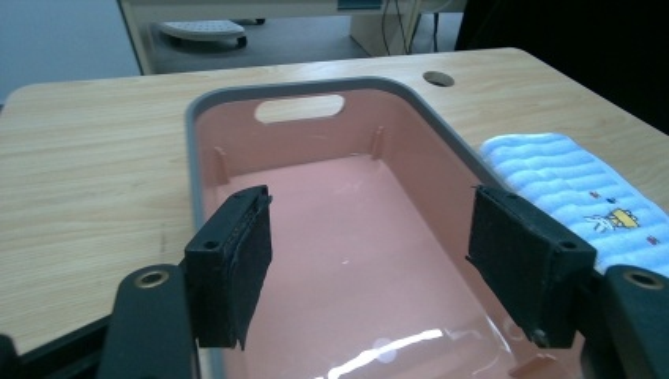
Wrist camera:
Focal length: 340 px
- the towel near (576, 190) → pixel (472, 76) length (m): 0.272
- pixel (535, 93) → pixel (295, 109) length (m): 0.376
- pixel (125, 51) → pixel (576, 220) length (m): 1.418
- pixel (112, 190) → pixel (428, 172) length (m): 0.280
- the towel near (576, 190) depth from viewpoint (m): 0.344
